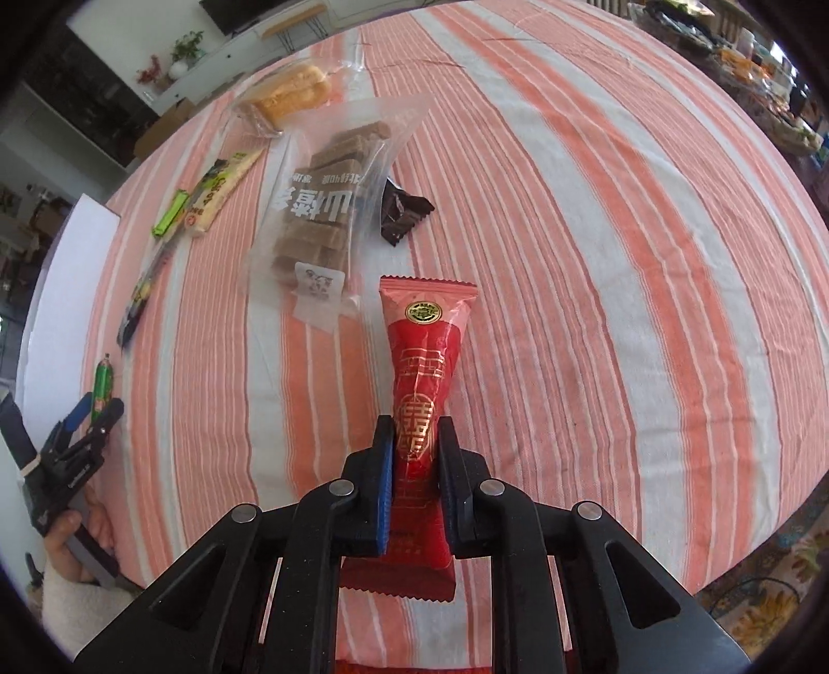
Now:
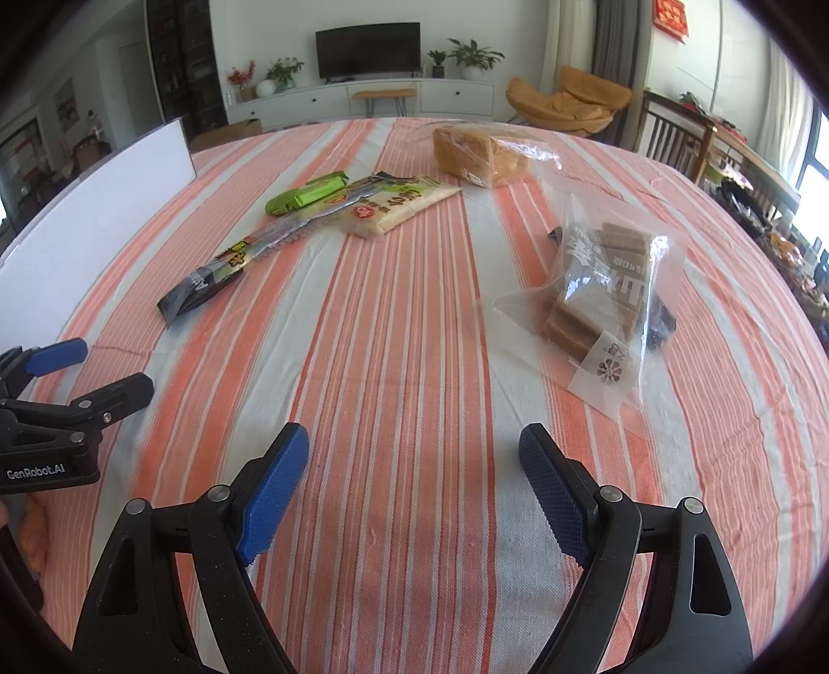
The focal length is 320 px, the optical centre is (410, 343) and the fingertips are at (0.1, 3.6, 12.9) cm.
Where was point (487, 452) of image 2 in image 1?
[244, 381]
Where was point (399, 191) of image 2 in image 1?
[212, 185]
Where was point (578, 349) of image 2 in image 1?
[293, 280]
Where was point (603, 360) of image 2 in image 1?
[309, 284]
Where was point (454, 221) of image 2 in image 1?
[254, 185]
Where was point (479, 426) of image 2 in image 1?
[240, 362]
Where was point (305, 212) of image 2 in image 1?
[167, 235]
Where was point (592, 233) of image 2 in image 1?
[307, 162]
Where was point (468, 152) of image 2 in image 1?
[252, 119]
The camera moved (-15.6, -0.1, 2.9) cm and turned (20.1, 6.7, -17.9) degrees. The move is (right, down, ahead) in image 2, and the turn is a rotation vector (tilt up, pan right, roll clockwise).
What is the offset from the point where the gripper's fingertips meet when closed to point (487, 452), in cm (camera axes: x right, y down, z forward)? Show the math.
Match in image 1: (244, 381)
Lens distortion: too large to triangulate
Depth by eye ≈ 11.6 cm
Right of the camera ≈ 3.0 cm
Down from the camera ≈ 4.2 cm
Offset = (right, down, depth) - fingertips = (3.0, 4.2, 11.6) - (0.1, 3.6, 12.9) = (2.9, 0.6, -1.3) cm
If I closed now, would that point be between the fingertips? maybe
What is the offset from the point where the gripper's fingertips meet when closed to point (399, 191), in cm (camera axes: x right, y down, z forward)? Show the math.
Match in image 1: (212, 185)
Lens distortion: too large to triangulate
Depth by eye ≈ 21.5 cm
Right of the camera ≈ -0.8 cm
Down from the camera ≈ -11.1 cm
Offset = (right, down, depth) - fingertips = (-0.8, -11.1, 21.5) - (0.1, 3.6, 12.9) = (-0.9, -14.7, 8.6) cm
If I closed now, would that point be between the fingertips? no
